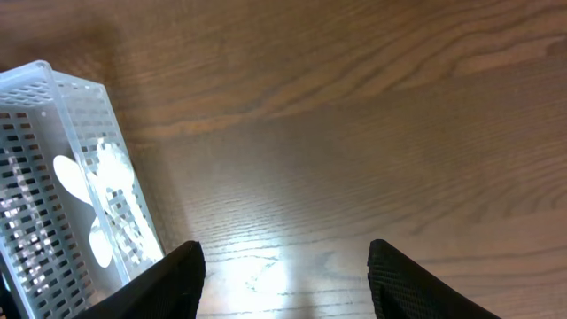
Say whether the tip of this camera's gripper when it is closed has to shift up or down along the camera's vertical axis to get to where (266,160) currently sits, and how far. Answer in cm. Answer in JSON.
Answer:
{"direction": "up", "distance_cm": 3.2}

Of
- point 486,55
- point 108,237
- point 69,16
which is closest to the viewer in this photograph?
point 108,237

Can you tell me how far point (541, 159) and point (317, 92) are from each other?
0.274m

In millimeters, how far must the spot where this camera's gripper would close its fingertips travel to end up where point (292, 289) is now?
316

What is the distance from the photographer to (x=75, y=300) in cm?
35.8

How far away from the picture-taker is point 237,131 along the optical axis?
1.157ft

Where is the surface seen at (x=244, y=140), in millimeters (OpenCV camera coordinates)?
(-45, -22, 354)

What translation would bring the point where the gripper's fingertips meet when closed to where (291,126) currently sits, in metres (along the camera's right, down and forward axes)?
(0.012, -0.073, 0.253)

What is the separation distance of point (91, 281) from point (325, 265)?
315 millimetres

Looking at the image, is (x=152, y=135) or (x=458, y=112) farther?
(x=152, y=135)

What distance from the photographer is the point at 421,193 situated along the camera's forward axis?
1.144 feet

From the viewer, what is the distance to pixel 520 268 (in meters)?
0.353

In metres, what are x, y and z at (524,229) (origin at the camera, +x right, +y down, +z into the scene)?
(0.296, 0.086, 0.346)

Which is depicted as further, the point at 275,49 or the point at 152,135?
the point at 152,135

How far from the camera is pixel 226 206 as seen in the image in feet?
1.207

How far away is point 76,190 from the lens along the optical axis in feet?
1.174

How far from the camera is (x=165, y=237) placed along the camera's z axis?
1.246ft

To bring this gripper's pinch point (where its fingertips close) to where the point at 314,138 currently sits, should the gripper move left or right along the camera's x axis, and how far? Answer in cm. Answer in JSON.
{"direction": "right", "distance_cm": 4.0}

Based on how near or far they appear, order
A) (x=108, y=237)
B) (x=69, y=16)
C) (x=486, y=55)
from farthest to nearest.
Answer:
(x=69, y=16), (x=486, y=55), (x=108, y=237)

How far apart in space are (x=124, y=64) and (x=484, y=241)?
494 mm

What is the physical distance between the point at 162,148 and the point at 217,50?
13.9cm

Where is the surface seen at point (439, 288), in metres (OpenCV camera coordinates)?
(0.035, 0.029, 0.063)

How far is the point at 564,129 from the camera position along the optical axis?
0.327 meters

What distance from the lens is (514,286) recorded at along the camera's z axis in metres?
0.357

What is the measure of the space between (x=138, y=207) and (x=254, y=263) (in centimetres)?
16.4

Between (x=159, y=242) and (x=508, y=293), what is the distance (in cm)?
45.2

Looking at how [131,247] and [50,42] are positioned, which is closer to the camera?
[131,247]
